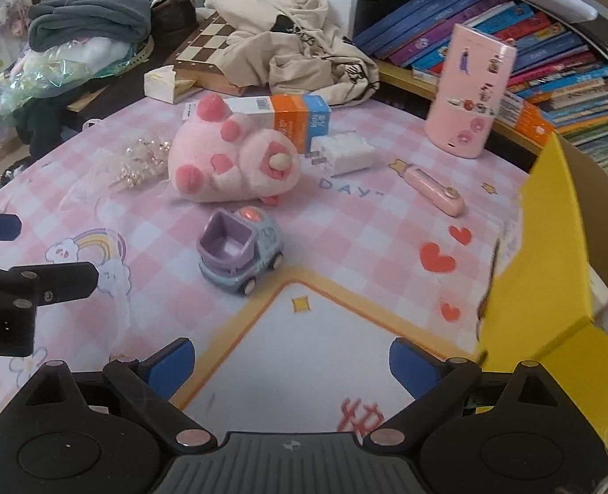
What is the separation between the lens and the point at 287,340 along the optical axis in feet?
0.671

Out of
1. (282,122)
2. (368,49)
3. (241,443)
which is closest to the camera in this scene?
(241,443)

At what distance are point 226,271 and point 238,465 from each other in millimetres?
171

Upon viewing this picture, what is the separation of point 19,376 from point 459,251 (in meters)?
0.371

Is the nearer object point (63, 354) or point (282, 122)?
point (63, 354)

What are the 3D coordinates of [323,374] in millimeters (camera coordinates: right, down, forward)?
(12, 78, 192)

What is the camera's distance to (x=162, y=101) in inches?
16.68

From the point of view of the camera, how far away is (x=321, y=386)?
0.611ft

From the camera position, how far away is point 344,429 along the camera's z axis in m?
0.169

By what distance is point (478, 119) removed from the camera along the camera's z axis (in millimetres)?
340

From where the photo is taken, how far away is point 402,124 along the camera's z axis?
1.382 feet

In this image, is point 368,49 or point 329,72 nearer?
point 329,72

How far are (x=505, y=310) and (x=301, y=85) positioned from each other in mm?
375

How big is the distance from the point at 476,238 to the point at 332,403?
0.208 meters

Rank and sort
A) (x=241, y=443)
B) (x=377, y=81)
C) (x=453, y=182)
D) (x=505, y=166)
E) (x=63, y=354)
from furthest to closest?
(x=377, y=81), (x=505, y=166), (x=453, y=182), (x=63, y=354), (x=241, y=443)

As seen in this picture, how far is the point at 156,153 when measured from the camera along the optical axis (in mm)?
305

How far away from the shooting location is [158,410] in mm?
59

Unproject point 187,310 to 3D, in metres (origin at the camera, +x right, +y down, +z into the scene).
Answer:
(-0.079, 0.043, 0.211)

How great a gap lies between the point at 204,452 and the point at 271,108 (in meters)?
0.308

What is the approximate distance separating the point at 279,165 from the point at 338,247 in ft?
0.258

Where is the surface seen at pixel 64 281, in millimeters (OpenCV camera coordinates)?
(-110, 14, 123)

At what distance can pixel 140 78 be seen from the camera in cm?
43.2

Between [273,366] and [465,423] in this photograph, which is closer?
[465,423]
